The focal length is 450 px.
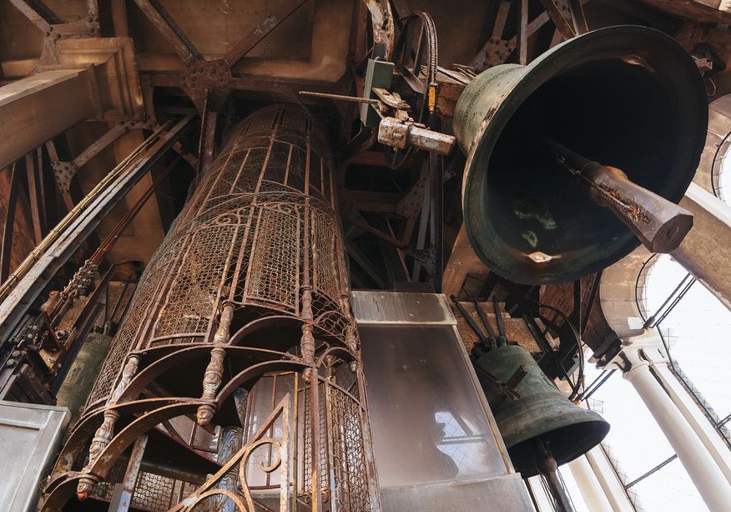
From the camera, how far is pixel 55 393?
10.9ft

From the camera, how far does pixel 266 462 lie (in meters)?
2.90

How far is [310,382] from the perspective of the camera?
2.03 meters

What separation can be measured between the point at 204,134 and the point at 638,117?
14.3 feet

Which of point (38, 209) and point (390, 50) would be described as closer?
point (390, 50)

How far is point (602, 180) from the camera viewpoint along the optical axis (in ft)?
7.87

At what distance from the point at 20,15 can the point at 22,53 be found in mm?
445

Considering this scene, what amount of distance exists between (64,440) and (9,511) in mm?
311

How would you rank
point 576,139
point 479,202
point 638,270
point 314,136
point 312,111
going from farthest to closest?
point 638,270, point 312,111, point 314,136, point 576,139, point 479,202

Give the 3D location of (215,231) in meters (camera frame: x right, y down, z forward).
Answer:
(-0.99, -0.16, 3.01)

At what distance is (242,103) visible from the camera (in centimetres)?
626

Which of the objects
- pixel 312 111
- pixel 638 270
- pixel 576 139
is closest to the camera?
pixel 576 139

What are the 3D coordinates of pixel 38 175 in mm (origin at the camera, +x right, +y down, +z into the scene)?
(-3881, -952, 5406)

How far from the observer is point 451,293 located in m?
6.76

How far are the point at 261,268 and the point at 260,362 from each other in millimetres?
602

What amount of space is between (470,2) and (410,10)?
998mm

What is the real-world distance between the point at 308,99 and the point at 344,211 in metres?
1.53

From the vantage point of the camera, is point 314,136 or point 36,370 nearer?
point 36,370

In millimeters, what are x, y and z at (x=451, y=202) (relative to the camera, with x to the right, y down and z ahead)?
(1297, -809, 6840)

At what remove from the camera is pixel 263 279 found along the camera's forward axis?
2.50 meters

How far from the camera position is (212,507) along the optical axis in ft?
7.16

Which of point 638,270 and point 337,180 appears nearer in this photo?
point 337,180

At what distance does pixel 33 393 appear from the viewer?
2823 mm
